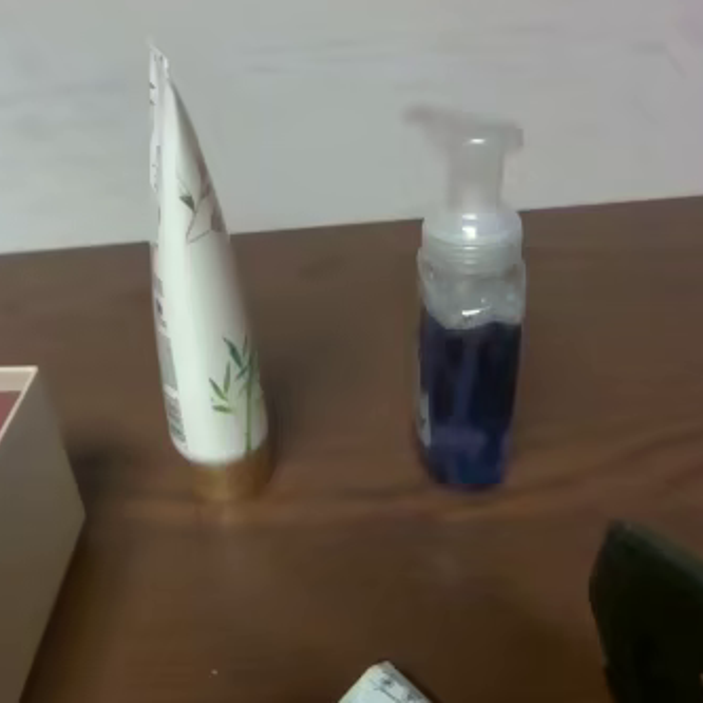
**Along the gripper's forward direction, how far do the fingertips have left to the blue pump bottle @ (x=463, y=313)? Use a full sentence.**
The blue pump bottle @ (x=463, y=313) lies ahead of the gripper tips, along the gripper axis, by 18.9 centimeters.

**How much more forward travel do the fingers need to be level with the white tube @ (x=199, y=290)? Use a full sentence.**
Along the gripper's pointing direction, the white tube @ (x=199, y=290) lies ahead of the fingertips by 19.6 centimeters.

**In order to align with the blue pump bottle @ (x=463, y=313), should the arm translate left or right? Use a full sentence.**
In this image, the blue pump bottle @ (x=463, y=313) sits on the gripper's right.

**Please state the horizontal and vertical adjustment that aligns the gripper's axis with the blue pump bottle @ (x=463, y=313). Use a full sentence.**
In the gripper's frame, pointing the fingers straight at the blue pump bottle @ (x=463, y=313) calls for a shift of 8.6 centimeters to the right and 4.4 centimeters down.

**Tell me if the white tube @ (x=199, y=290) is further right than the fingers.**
No.

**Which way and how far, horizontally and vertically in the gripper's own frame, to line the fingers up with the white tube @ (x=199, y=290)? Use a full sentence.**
To line the gripper up with the white tube @ (x=199, y=290) in its own frame, it should move 2.4 centimeters to the left and 3.7 centimeters down.

